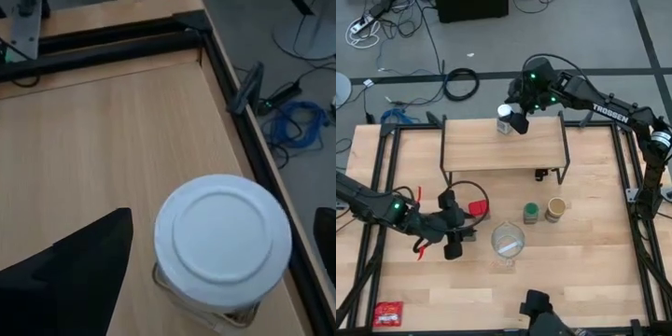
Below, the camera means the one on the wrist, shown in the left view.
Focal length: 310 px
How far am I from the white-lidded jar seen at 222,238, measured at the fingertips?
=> 0.012 metres
